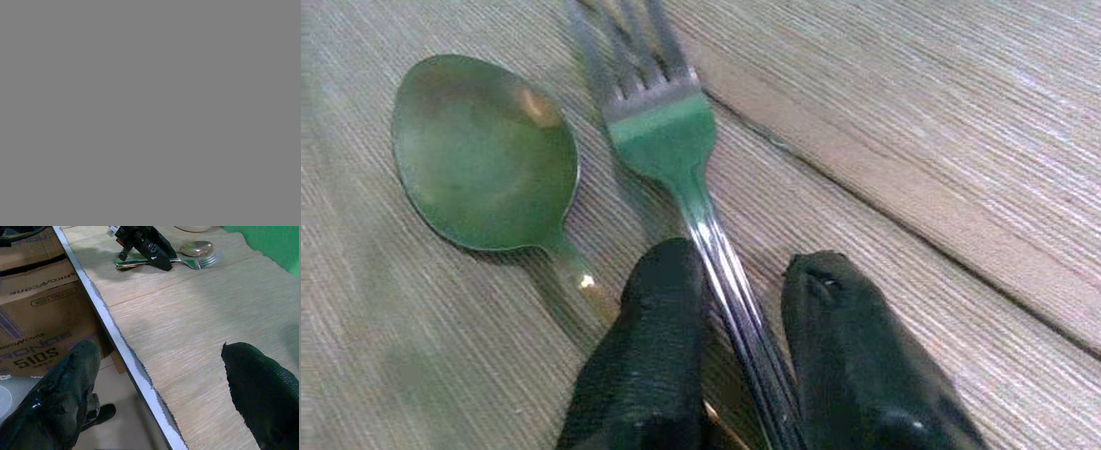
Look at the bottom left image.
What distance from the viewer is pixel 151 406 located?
18.9 centimetres

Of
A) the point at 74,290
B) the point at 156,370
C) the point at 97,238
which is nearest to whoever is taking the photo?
the point at 156,370

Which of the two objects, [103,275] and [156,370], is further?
[103,275]

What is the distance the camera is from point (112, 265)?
32.2 cm

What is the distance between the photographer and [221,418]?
185 mm

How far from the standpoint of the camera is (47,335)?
655 mm

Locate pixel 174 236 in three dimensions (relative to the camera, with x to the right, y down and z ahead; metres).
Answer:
(0.052, -0.203, 0.384)

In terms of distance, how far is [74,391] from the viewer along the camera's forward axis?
6.7cm

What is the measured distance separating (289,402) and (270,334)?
0.756 ft

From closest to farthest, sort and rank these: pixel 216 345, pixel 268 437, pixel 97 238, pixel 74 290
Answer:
pixel 268 437, pixel 216 345, pixel 97 238, pixel 74 290

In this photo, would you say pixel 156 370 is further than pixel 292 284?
No

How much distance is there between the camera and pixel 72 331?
69.9cm

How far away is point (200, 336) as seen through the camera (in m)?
0.241

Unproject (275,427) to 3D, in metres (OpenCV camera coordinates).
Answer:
(0.042, 0.031, 0.062)

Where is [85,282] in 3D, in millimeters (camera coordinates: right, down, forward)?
(-102, -84, 300)

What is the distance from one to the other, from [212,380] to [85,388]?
0.164 meters

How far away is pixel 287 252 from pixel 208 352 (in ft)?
0.866

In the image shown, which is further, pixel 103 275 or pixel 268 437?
pixel 103 275

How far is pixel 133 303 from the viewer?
0.887ft

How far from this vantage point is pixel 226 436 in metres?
0.176

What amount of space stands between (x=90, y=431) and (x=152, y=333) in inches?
27.32

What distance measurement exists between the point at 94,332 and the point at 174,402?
2.062 ft

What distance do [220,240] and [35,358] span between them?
72.6cm
